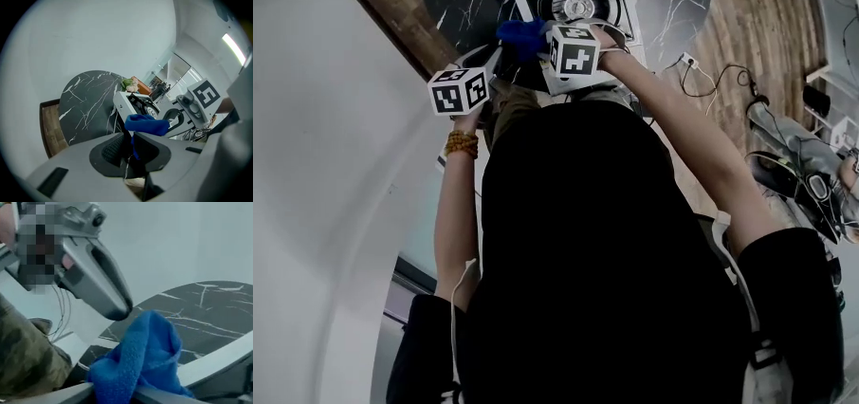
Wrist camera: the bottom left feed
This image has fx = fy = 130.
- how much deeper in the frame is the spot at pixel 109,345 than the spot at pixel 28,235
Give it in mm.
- about 152 millimetres
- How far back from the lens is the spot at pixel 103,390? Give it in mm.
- about 71 millimetres
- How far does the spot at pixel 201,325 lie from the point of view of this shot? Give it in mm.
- about 243 millimetres
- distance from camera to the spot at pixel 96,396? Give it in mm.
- about 71 millimetres
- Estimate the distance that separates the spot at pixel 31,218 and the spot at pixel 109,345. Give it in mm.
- about 234 millimetres
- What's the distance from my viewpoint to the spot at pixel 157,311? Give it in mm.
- about 293 millimetres
